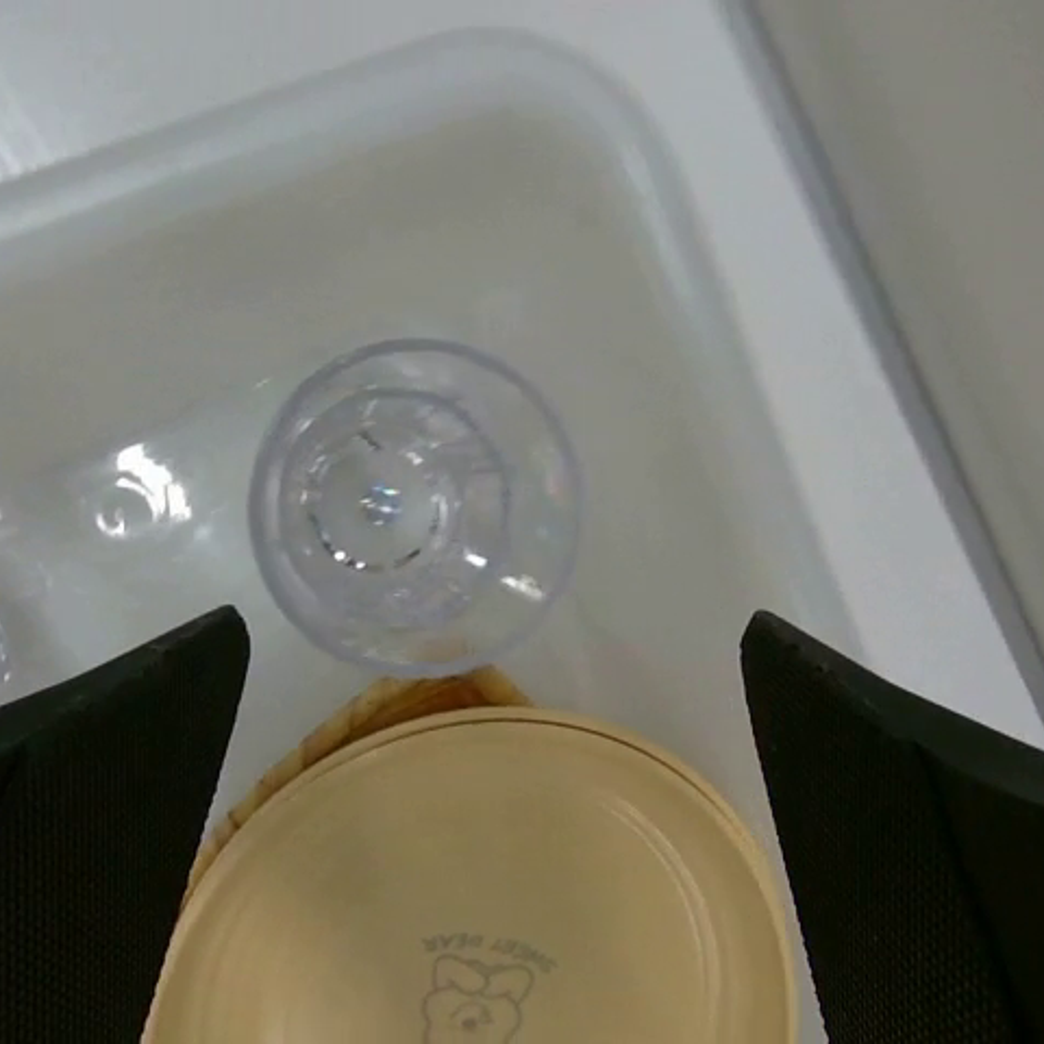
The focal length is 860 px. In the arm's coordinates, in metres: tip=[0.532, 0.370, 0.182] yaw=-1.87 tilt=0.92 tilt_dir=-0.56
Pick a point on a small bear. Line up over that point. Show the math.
Small bear: at (470, 1005)
Going straight down, the gripper lands at: (371, 571)
Error right in the image: about 0.028 m
Error up in the image: about -0.139 m
Image right, in the arm's axes = (cos(yaw), sin(yaw)) = (cos(-1.87), sin(-1.87)) = (-0.295, -0.956)
Image up, in the arm's axes = (-sin(yaw), cos(yaw)) = (0.956, -0.295)
Move = error right * image right + error up * image up = 0.028 * (-0.295, -0.956) + (-0.139) * (0.956, -0.295) = (-0.141, 0.014) m
New position = tip + move = (0.532, 0.370) + (-0.141, 0.014) = (0.391, 0.384) m
Distance to move = sqrt((-0.141)^2 + 0.014^2) = 0.142 m
Lined up to begin with (within 0.02 m)? 0.142 >= 0.02, so no
